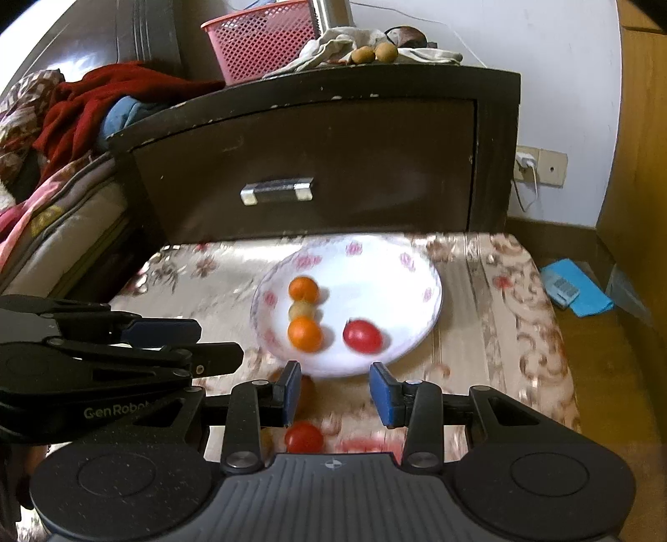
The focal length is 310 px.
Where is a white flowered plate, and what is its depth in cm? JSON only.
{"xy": [421, 333], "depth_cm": 23.7}
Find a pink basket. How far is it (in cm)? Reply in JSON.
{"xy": [262, 40], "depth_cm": 39.2}
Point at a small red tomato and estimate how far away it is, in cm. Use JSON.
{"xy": [304, 437], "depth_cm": 20.6}
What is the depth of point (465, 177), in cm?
30.5
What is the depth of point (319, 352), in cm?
27.7
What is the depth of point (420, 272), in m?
0.304
